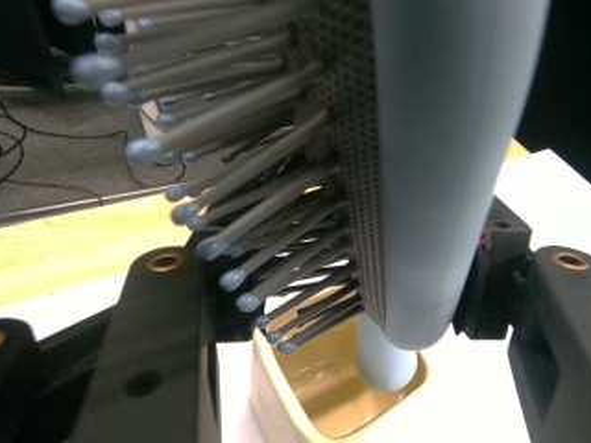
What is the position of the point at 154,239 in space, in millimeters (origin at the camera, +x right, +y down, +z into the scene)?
(-133, 17, 393)

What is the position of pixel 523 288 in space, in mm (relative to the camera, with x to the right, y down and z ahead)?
(47, 14, 79)

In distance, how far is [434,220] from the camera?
62 millimetres

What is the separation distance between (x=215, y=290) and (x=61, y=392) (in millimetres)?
30

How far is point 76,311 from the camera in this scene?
1.048 ft

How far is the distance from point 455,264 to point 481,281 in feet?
0.062

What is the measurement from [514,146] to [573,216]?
6.33 inches

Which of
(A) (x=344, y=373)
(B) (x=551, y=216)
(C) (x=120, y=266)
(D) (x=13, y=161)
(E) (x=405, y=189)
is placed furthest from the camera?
(D) (x=13, y=161)

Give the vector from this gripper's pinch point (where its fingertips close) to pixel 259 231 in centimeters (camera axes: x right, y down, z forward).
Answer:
(-2.0, 0.6, -2.9)

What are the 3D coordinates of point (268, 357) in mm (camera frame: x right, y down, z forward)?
(-13, 67, 200)

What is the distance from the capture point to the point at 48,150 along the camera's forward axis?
140.5 centimetres

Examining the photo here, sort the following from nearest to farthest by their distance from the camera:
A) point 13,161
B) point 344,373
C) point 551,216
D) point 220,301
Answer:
point 220,301, point 344,373, point 551,216, point 13,161

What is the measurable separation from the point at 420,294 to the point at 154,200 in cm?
39.0

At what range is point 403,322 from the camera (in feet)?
0.281

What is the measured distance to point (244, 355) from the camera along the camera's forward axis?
30.8cm

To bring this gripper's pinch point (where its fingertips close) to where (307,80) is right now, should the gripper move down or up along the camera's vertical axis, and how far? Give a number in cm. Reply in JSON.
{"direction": "up", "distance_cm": 1.7}

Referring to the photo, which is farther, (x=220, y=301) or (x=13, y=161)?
(x=13, y=161)

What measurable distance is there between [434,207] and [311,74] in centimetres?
2.8

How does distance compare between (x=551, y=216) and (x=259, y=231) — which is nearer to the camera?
(x=259, y=231)

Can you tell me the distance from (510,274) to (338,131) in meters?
0.052

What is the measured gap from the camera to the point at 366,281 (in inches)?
3.36

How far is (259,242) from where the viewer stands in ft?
0.261

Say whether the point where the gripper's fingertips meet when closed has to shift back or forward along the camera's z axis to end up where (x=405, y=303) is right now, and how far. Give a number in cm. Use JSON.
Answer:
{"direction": "back", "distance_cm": 2.6}

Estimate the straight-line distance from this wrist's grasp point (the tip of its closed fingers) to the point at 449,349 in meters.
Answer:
0.273

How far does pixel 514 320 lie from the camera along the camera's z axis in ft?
0.271

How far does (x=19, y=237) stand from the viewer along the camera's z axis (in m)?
0.380
